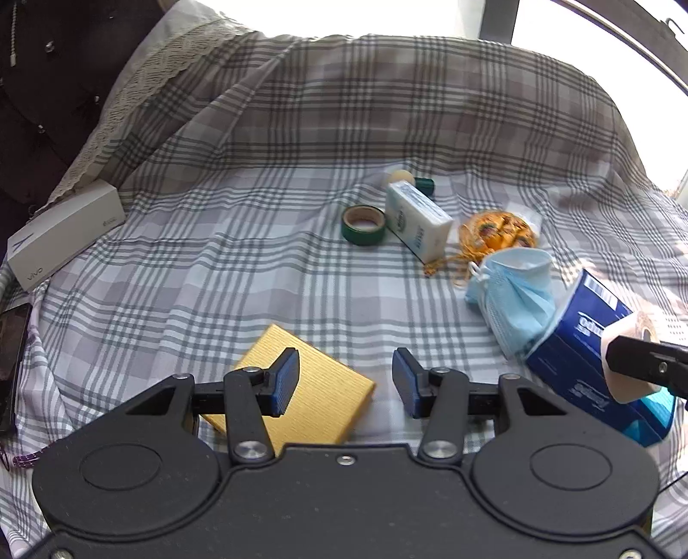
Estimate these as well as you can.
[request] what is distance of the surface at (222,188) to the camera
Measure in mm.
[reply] 387mm.
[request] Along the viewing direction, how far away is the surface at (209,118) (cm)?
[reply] 35.0cm.
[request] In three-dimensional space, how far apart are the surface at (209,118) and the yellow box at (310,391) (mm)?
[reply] 358mm.
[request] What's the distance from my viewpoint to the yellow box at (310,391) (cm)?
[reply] 19.3cm.
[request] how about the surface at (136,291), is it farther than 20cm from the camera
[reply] Yes.
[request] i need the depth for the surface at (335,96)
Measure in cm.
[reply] 38.2cm.
